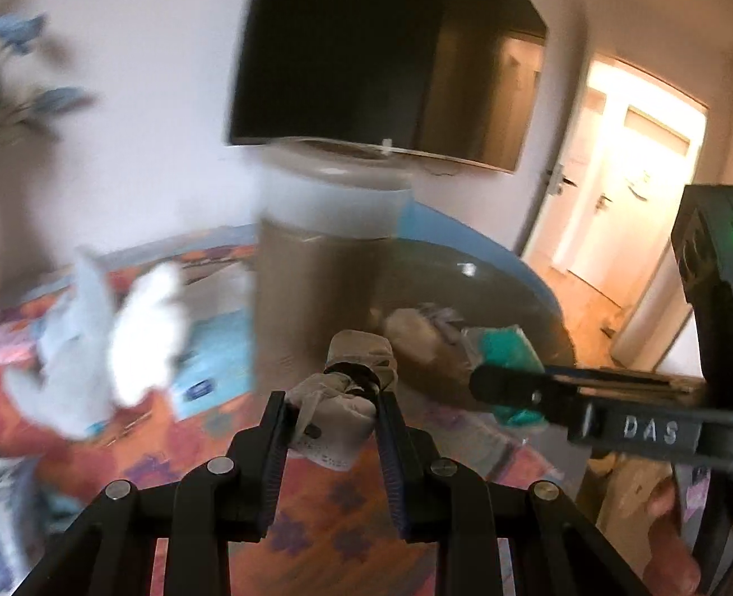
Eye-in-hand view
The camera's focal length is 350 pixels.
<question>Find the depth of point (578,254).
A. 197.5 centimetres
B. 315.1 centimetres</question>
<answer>B</answer>
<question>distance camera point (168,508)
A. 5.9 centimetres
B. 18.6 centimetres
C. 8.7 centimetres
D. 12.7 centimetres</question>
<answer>A</answer>
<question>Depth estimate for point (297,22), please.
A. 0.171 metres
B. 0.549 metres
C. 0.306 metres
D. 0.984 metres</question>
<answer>C</answer>
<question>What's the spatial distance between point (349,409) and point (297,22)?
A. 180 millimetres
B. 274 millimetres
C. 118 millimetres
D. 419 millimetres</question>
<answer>D</answer>
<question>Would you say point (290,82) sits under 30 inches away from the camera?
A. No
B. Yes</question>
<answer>B</answer>
